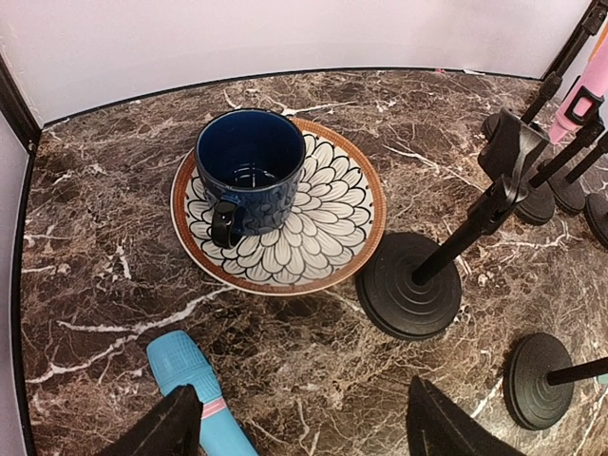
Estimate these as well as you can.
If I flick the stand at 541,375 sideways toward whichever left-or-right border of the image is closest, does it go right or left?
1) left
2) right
2
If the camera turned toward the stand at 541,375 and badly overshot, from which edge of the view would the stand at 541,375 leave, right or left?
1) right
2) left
2
